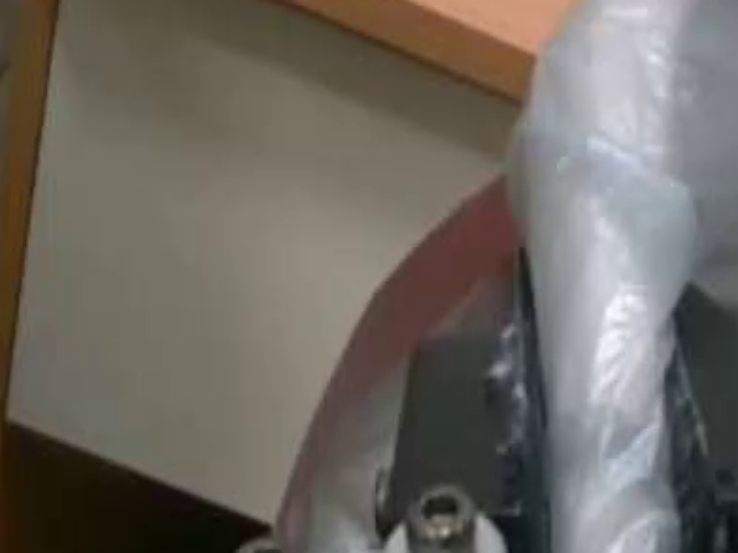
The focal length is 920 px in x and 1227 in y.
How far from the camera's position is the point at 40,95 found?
0.34 m

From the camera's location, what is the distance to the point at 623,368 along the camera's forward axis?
11.7 cm

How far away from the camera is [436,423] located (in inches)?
4.56

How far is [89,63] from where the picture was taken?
33.3 centimetres

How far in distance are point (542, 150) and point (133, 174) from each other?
23.3cm

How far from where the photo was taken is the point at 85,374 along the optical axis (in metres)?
0.36

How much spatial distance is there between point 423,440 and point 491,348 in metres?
0.02

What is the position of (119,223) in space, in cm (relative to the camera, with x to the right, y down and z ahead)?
(-8.7, -1.4, 34.7)

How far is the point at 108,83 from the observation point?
0.33 m

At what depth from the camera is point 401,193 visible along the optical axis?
1.077 ft

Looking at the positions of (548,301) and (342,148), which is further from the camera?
(342,148)

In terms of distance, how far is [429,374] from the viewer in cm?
12.3

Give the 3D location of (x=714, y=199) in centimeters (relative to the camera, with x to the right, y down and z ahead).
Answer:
(6.1, -1.0, 15.4)

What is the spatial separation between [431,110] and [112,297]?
13.0 centimetres

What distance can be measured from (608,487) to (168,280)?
26.0 centimetres

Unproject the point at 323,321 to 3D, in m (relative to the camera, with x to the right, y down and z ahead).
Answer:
(-0.015, 0.013, 0.345)

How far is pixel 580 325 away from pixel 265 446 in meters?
0.25

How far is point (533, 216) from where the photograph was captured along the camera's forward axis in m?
0.13

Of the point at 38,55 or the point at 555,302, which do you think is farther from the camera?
the point at 38,55

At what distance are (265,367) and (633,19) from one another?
0.23 metres
